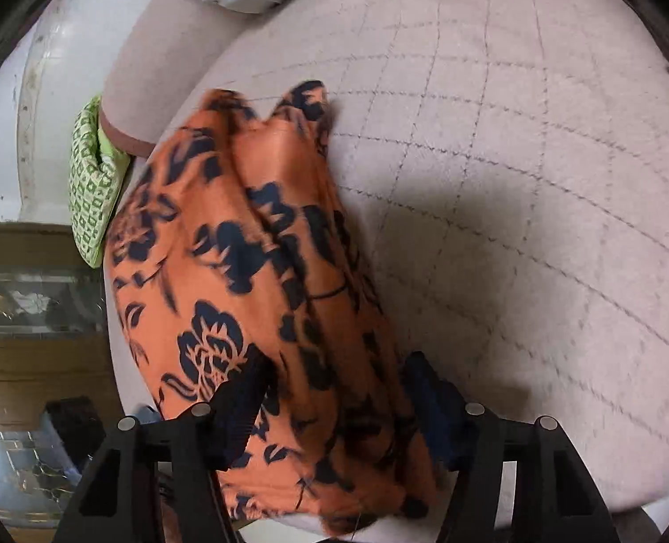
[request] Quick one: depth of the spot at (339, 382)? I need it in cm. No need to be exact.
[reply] 9 cm
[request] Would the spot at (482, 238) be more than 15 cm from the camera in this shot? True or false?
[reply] false
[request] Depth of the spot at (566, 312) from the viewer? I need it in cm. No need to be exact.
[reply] 7 cm
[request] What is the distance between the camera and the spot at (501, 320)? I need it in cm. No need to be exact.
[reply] 8 cm
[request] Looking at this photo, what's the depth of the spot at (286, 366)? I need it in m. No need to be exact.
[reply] 0.09 m
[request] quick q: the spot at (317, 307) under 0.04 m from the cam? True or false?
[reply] false
